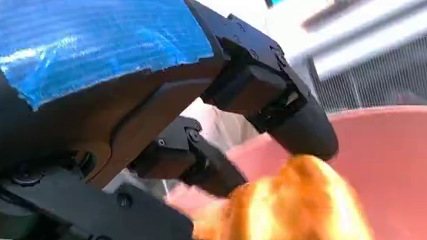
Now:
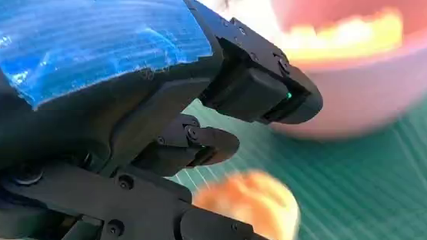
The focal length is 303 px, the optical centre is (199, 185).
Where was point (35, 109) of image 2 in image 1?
on the gripper
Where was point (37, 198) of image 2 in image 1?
on the gripper
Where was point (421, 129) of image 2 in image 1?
out of view
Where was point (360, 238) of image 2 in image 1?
out of view
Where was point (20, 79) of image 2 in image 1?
moved
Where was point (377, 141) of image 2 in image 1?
out of view
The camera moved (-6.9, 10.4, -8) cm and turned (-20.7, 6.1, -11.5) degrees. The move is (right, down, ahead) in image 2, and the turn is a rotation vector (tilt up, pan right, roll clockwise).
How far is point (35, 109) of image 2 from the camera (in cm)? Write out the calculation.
Same point in image 1: it moves with the camera, so can't triangulate
Depth ≈ 5.3 cm
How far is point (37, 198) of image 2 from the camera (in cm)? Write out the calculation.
Same point in image 1: it moves with the camera, so can't triangulate
Depth ≈ 6.0 cm
